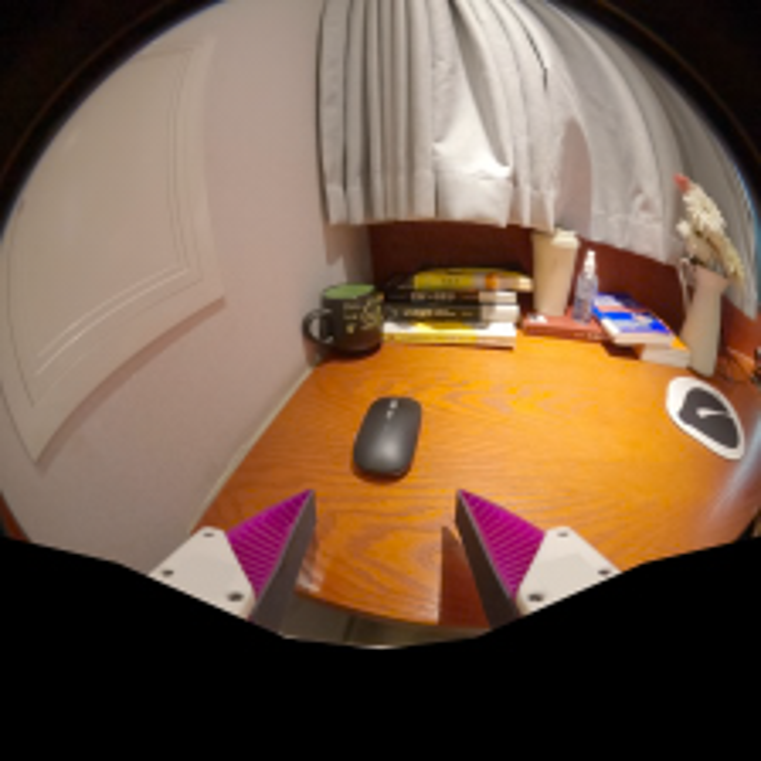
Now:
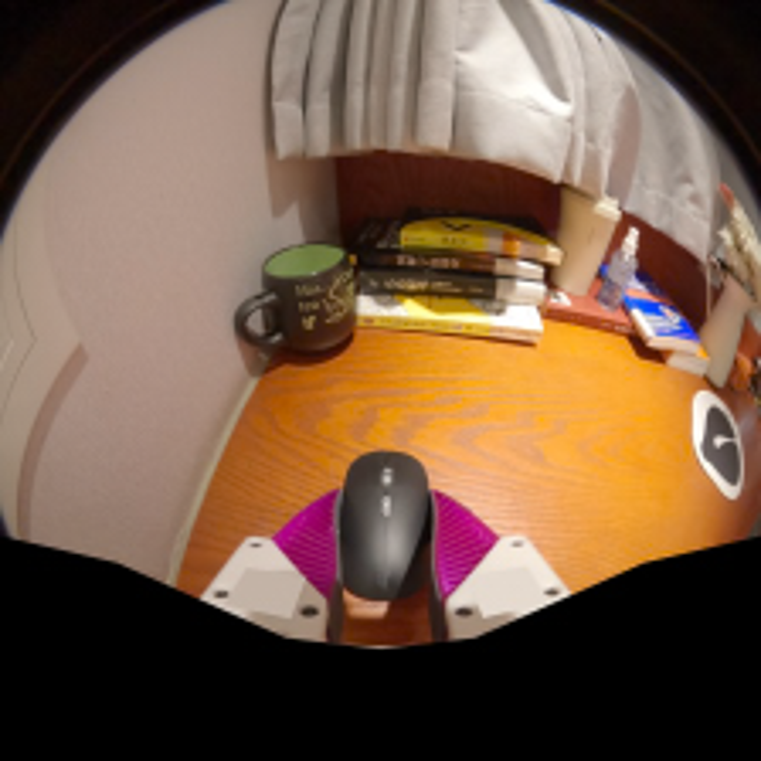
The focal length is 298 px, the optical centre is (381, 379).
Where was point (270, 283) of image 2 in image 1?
[325, 303]
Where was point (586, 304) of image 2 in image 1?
[561, 320]
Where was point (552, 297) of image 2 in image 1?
[530, 317]
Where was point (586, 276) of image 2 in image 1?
[559, 299]
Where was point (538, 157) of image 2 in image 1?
[488, 212]
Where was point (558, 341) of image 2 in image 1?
[535, 348]
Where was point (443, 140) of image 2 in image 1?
[430, 212]
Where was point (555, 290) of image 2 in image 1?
[534, 313]
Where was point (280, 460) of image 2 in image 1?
[325, 407]
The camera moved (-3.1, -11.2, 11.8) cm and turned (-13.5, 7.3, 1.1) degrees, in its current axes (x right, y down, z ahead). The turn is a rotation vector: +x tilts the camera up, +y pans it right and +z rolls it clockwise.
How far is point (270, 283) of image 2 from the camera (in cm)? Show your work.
Same point in image 1: (325, 303)
Lens distortion: too large to triangulate
Depth by eye: about 23.9 cm
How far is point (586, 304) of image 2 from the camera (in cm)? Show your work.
Same point in image 1: (561, 320)
Lens distortion: too large to triangulate
Depth by eye: about 33.6 cm
